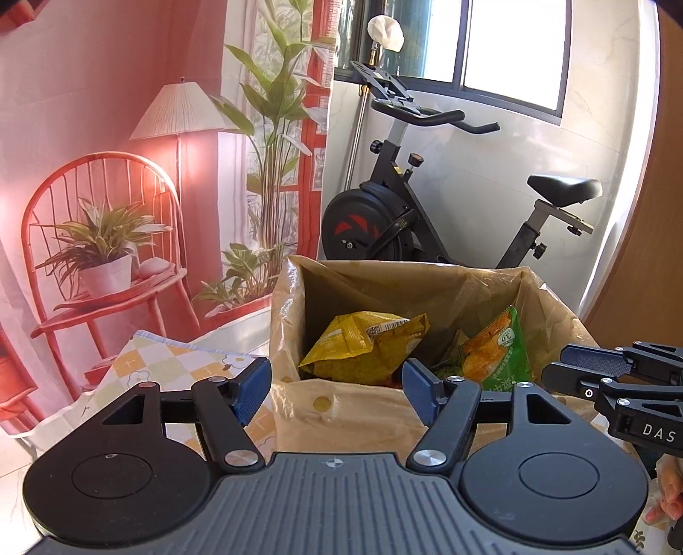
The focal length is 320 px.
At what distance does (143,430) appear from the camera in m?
0.062

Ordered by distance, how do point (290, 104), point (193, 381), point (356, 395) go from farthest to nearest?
point (290, 104) → point (193, 381) → point (356, 395)

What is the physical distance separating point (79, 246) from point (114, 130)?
0.262 m

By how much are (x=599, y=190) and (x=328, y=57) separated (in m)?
0.860

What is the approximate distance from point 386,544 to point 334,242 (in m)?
1.363

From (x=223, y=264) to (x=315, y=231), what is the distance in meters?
0.360

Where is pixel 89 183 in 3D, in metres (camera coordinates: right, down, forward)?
(-0.513, -0.215, 0.492)

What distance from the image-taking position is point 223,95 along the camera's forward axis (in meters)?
0.628

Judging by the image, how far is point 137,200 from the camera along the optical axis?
59.8 cm

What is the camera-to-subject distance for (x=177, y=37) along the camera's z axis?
1.532ft

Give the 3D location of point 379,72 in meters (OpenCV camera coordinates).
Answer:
(0.164, -0.808, 1.002)

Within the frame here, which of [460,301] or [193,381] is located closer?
[460,301]

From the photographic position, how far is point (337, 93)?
1.206 metres

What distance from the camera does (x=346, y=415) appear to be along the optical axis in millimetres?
184

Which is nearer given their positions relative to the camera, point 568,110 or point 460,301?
point 460,301

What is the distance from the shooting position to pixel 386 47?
3.884 ft

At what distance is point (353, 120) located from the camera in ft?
4.348
